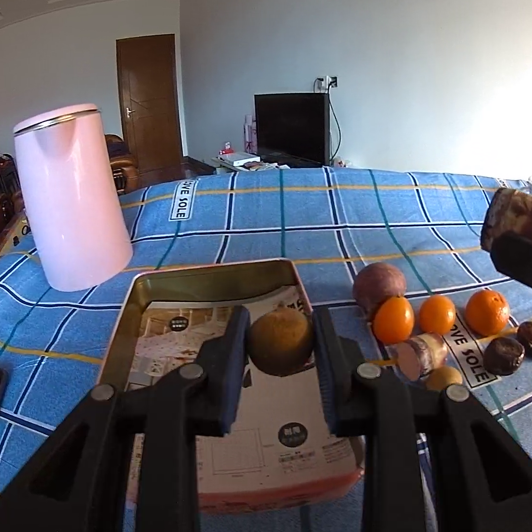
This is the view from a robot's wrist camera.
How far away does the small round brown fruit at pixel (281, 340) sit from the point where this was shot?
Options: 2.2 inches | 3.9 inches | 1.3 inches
3.9 inches
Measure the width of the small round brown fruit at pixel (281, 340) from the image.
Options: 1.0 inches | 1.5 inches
1.0 inches
